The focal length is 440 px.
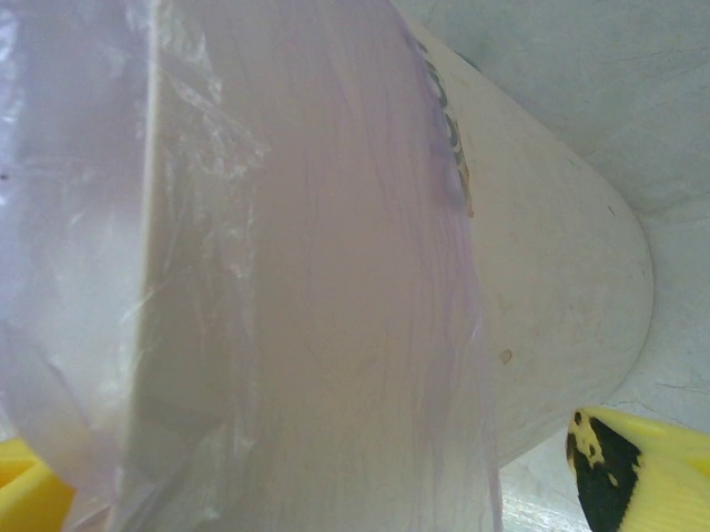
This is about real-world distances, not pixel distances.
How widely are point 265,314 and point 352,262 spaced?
20 mm

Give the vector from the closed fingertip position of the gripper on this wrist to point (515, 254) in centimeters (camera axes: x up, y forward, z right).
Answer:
(3.9, 3.5, 4.7)

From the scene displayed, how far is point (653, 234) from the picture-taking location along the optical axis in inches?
10.51

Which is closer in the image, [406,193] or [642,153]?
[406,193]

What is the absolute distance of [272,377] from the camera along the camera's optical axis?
6.7cm

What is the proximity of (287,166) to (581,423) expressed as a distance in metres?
0.077

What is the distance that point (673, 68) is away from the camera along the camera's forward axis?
265mm

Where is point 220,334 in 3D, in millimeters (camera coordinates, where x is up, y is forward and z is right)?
(-10, 62, -19)

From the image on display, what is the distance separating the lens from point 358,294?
8.0 centimetres

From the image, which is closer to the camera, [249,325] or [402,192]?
[249,325]

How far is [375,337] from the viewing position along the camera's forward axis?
83mm

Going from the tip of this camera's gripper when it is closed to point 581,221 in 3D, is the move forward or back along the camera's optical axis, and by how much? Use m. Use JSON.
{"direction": "forward", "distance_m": 0.082}

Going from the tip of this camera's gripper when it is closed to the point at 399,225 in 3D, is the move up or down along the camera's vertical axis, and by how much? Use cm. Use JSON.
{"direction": "up", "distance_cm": 4.4}

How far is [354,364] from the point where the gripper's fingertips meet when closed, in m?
0.022

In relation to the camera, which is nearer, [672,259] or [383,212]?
[383,212]

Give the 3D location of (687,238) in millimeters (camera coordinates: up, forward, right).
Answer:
(17, 255, 199)

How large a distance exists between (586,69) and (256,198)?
0.325 m

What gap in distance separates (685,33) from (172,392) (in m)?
0.345

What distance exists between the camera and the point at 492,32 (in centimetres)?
36.3

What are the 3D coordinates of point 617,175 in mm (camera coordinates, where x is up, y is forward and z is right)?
(61, 285, 176)

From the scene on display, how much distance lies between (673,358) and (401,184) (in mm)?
256

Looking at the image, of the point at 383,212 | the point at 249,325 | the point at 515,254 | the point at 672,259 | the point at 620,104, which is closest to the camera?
the point at 249,325

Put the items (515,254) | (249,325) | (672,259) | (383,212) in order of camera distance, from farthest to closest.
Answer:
1. (672,259)
2. (515,254)
3. (383,212)
4. (249,325)

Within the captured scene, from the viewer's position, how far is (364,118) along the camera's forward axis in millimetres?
83

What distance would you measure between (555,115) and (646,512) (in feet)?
1.013

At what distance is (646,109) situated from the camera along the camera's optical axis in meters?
0.275

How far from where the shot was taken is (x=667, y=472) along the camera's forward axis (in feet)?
0.213
